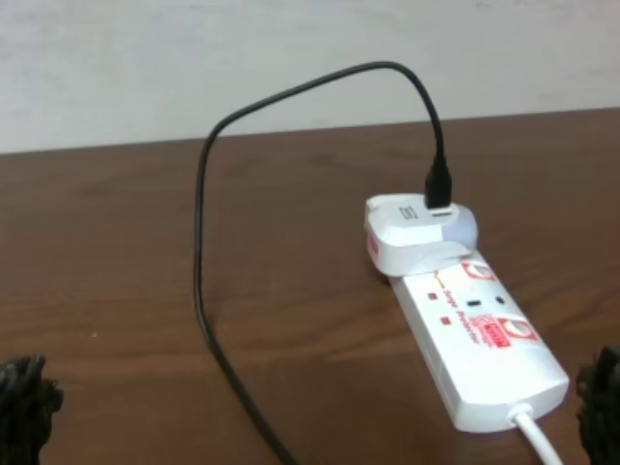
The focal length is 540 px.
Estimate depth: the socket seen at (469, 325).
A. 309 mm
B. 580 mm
A

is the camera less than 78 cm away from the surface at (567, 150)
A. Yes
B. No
A

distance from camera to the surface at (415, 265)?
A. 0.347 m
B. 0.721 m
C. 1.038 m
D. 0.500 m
A

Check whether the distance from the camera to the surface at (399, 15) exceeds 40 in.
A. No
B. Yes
A

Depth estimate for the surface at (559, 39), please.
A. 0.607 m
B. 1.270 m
A

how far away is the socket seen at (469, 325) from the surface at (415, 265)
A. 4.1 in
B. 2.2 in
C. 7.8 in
B

